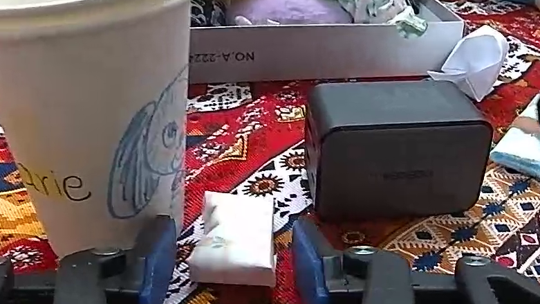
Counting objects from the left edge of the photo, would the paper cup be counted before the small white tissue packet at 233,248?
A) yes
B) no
A
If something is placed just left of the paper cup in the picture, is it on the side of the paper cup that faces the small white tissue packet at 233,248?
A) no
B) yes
A
